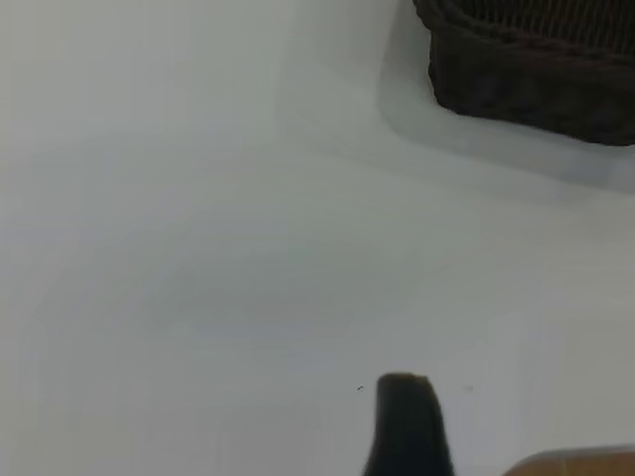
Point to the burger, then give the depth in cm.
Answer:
can't see any burger
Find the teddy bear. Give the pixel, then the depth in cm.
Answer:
not found
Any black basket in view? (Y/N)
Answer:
Y
